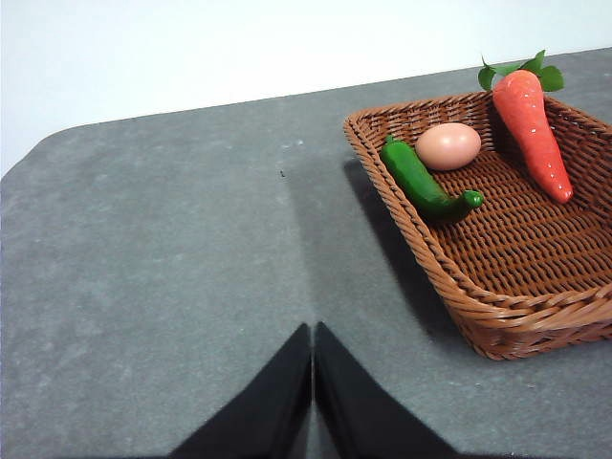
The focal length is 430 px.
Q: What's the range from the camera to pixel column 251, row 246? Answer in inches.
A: Estimated at 15.2 inches.
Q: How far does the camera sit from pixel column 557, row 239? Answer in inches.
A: 12.9 inches, roughly.
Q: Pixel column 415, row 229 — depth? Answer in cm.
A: 26.2 centimetres or so.
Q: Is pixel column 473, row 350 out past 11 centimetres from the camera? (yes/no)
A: Yes
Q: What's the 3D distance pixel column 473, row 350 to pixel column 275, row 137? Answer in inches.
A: It comes to 16.4 inches.
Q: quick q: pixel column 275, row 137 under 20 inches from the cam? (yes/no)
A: No
